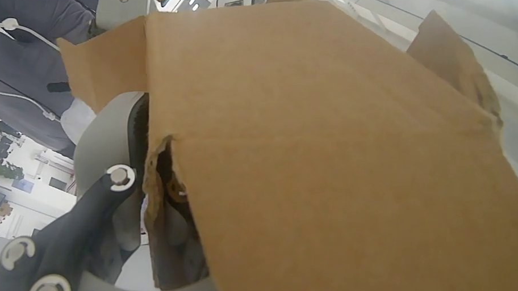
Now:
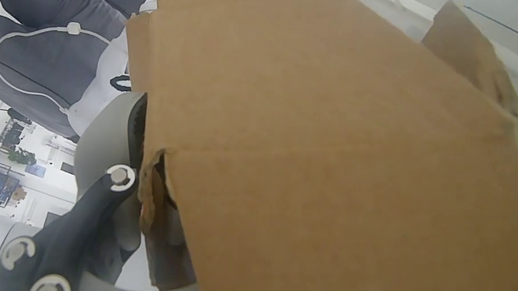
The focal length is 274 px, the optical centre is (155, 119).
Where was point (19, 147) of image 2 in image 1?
[6, 161]
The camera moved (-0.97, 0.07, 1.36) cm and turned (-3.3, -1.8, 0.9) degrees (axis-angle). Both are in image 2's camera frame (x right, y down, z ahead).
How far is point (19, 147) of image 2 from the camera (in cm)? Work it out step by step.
In image 1: (6, 161)
Lens distortion: small
With the camera's turn undone = (6, 161) rotated by (3.3, 1.8, -0.9) degrees = (19, 147)
Parallax in x = 19 - 19 = 0 px, too small to triangulate
Estimated depth ≈ 464.2 cm
